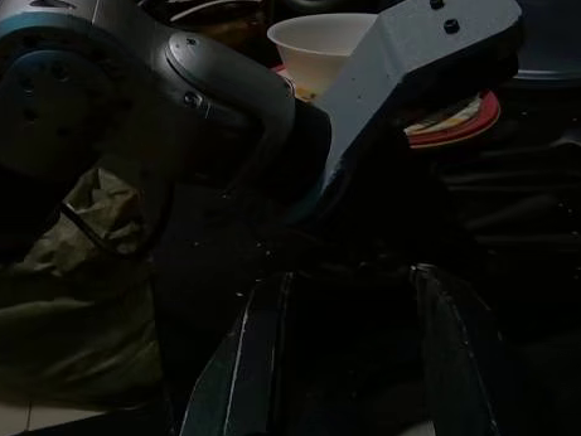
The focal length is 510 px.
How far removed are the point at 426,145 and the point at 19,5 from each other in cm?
26.5

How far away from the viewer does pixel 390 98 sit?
0.671 ft

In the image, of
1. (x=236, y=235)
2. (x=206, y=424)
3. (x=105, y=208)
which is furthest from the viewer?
(x=105, y=208)

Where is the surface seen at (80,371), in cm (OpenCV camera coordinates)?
(-42.6, 30.9, 105.1)

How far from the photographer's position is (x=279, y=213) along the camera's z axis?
25.0 cm

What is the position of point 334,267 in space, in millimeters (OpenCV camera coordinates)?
(24, 26, 275)

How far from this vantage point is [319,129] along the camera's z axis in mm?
229

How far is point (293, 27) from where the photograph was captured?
48.5 centimetres

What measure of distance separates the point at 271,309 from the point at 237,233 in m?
0.226

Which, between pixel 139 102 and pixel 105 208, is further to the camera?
pixel 105 208

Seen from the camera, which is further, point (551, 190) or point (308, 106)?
point (551, 190)

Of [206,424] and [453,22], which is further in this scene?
[453,22]

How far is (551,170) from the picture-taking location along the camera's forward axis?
363 mm

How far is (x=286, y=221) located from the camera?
246 mm

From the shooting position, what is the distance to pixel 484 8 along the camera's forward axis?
19.4 cm

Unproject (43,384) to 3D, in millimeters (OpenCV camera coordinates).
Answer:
(-504, 340, 1064)

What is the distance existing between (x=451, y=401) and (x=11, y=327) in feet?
3.463

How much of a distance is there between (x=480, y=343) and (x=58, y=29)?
0.167 metres

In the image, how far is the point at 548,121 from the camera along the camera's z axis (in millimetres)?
444

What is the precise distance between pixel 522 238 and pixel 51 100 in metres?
0.256

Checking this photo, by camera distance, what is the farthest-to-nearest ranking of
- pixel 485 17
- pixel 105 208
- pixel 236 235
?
pixel 105 208
pixel 236 235
pixel 485 17

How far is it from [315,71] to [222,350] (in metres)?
0.363

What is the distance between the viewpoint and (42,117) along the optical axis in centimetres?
19.0
